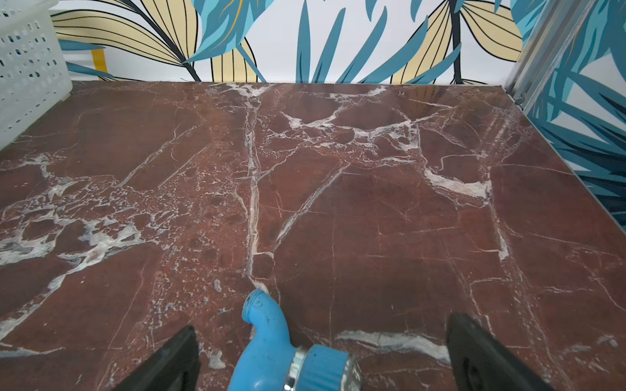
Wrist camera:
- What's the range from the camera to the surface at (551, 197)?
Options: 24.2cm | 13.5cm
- 24.2cm
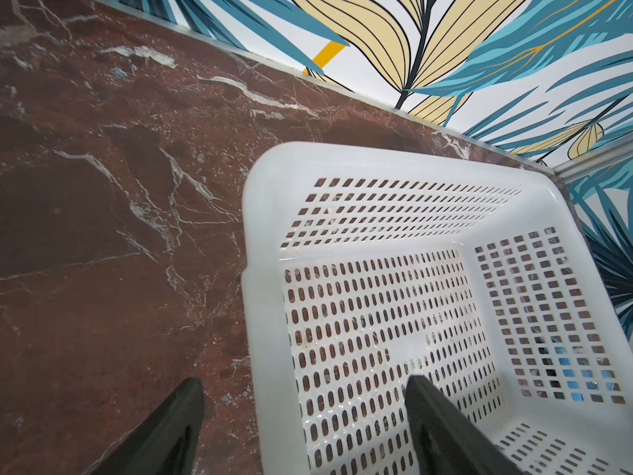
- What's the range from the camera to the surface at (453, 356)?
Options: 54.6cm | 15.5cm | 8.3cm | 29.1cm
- 29.1cm
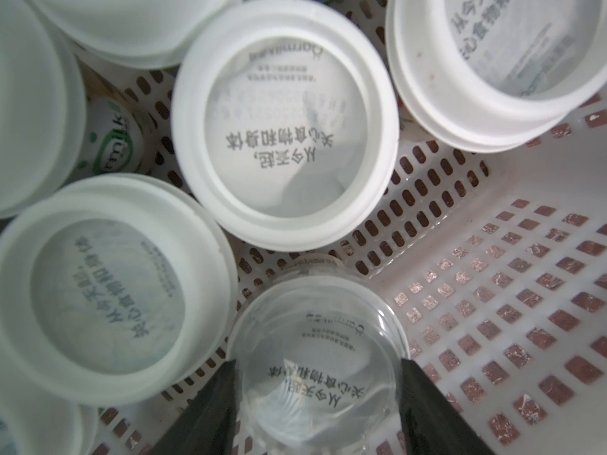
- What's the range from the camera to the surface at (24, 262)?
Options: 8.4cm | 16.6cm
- 8.4cm
